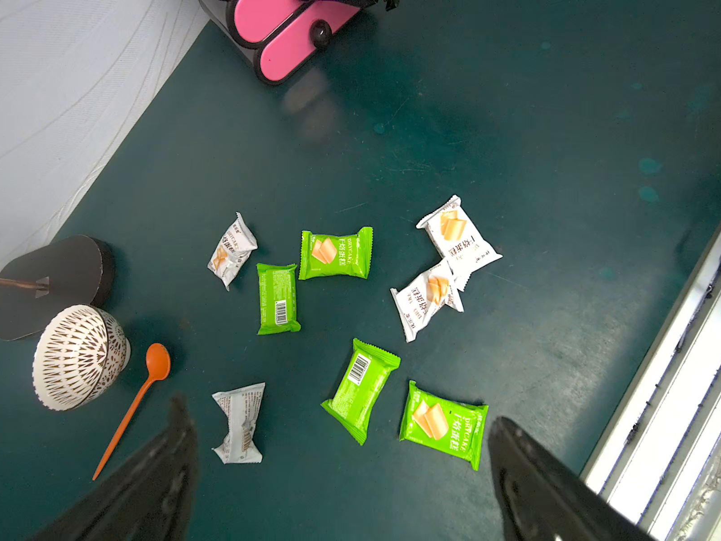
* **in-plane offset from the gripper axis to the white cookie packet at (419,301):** Right by 3.0 inches / down by 3.4 inches.
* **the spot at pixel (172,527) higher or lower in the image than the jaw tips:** Lower.
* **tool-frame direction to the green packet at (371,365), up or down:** Down.
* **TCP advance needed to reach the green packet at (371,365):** 6.5 inches.
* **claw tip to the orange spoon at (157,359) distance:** 14.3 inches.
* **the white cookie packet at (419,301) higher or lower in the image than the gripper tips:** Higher.
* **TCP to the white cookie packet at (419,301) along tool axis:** 7.7 inches.
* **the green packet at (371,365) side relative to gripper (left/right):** Right.
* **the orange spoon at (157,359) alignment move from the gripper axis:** Left by 9.0 inches / down by 7.1 inches.
